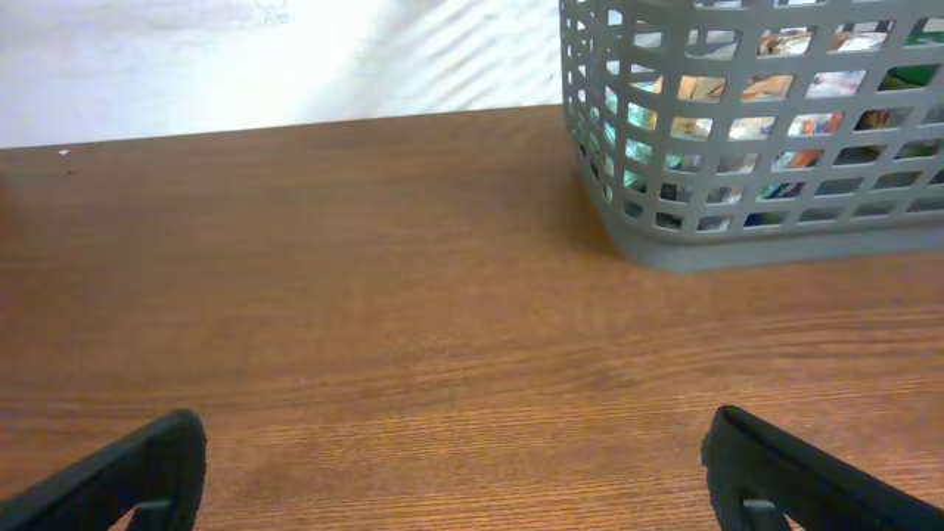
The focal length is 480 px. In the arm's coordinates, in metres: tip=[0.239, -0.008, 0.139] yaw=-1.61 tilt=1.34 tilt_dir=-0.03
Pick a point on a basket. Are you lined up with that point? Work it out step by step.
Basket: at (755, 109)
Spot straight below the gripper: below the picture
Error right in the picture: about 0.147 m
Error up in the picture: about 0.193 m
Picture right, in the arm's axes = (cos(yaw), sin(yaw)) = (cos(-1.61), sin(-1.61)) = (-0.039, -0.999)
Picture up, in the arm's axes = (-sin(yaw), cos(yaw)) = (0.999, -0.039)
Move = error right * picture right + error up * picture up = 0.147 * (-0.039, -0.999) + 0.193 * (0.999, -0.039) = (0.187, -0.154) m
Goal = tip + move = (0.239, -0.008) + (0.187, -0.154) = (0.426, -0.162) m
Distance to move = sqrt(0.187^2 + (-0.154)^2) = 0.242 m
Lined up (within 0.02 m)? 0.242 >= 0.02, so no
